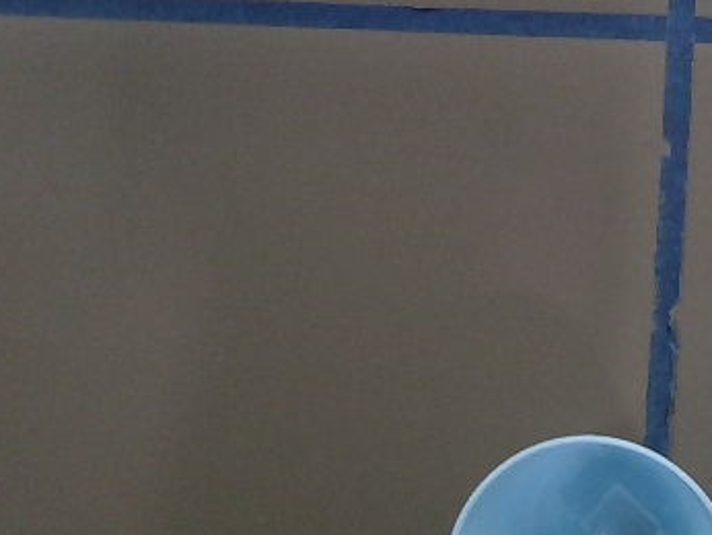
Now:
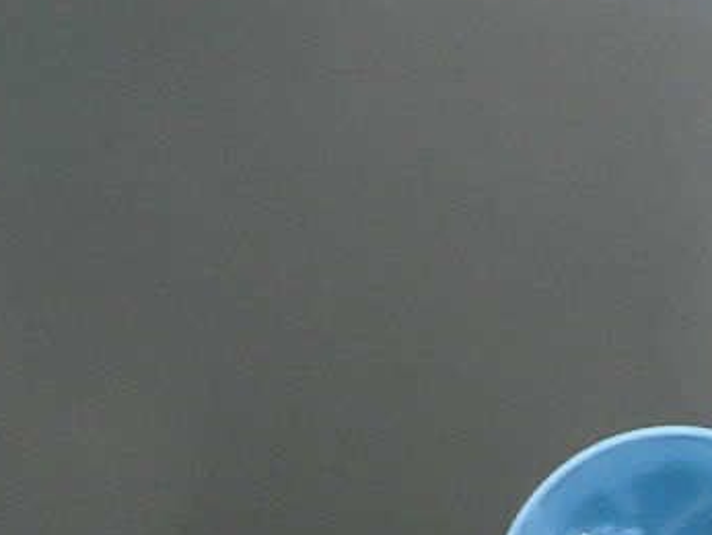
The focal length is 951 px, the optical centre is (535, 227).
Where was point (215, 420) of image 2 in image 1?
[229, 413]
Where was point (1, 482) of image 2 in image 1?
[57, 463]
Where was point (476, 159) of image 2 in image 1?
[442, 196]
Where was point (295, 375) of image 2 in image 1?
[294, 376]
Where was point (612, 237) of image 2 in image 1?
[554, 262]
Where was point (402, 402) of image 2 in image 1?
[381, 398]
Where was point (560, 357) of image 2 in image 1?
[511, 361]
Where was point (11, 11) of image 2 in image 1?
[54, 70]
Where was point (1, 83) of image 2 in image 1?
[47, 131]
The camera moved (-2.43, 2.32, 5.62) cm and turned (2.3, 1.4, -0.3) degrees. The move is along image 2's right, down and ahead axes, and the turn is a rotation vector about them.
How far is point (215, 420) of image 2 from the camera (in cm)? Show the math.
Match in image 1: (229, 413)
Lens distortion: small
Corrected for the turn = (229, 413) rotated by (-2.3, -1.4, 0.3) degrees = (199, 453)
Disparity in y = 453 − 420 = 33 px
Pixels from centre = 453 − 227 = 226 px
Depth = (focal length × move down − pixels from centre × move ahead) ÷ disparity = (951 × 2.32 − 226 × 5.62) ÷ 33 = (2206.32 − 1270.12) ÷ 33 = 936.2 ÷ 33 = 28.4 cm
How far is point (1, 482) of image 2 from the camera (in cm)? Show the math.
Match in image 1: (57, 463)
Lens distortion: small
Corrected for the turn = (57, 463) rotated by (-2.3, -1.4, 0.3) degrees = (21, 505)
Disparity in y = 505 − 482 = 23 px
Pixels from centre = 505 − 227 = 278 px
Depth = (focal length × move down − pixels from centre × move ahead) ÷ disparity = (951 × 2.32 − 278 × 5.62) ÷ 23 = (2206.32 − 1562.36) ÷ 23 = 643.96 ÷ 23 = 28.0 cm
